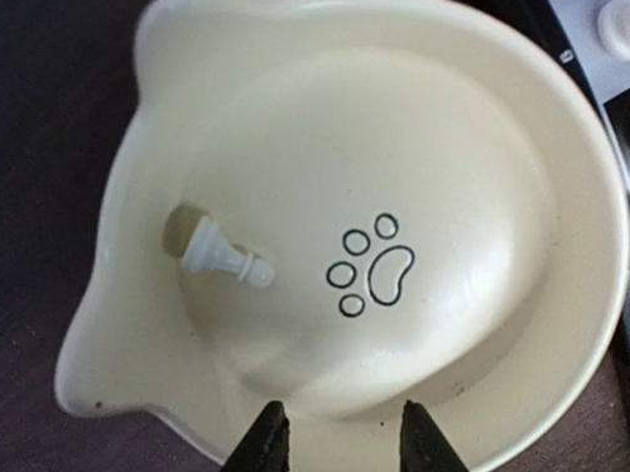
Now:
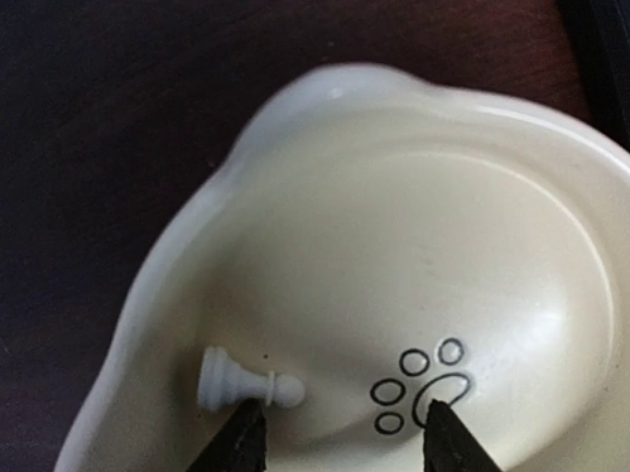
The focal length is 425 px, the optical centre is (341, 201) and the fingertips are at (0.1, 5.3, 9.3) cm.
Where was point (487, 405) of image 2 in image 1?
[437, 275]
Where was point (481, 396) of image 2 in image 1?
[428, 266]
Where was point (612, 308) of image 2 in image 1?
[537, 169]
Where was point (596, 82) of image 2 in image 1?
out of view
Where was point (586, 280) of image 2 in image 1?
[504, 147]
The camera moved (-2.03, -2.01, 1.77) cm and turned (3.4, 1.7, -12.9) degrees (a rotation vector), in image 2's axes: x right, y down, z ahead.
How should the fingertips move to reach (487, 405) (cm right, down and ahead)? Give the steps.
Match in image 1: (437, 275)
Lens distortion: too large to triangulate
Depth by eye ≈ 9.6 cm
Right of the camera ≈ 3.7 cm
Down from the camera ≈ 5.2 cm
Offset = (right, down, depth) - fingertips = (3.7, 5.2, 9.6) - (0.1, 5.3, 9.3) = (3.6, -0.1, 0.3) cm
Between the fingers? maybe
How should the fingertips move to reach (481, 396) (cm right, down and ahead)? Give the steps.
Match in image 1: (428, 266)
Lens distortion: too large to triangulate
Depth by eye ≈ 9.6 cm
Right of the camera ≈ 3.5 cm
Down from the camera ≈ 4.9 cm
Offset = (right, down, depth) - fingertips = (3.5, 4.9, 9.6) - (0.1, 5.3, 9.3) = (3.4, -0.4, 0.3) cm
Between the fingers? maybe
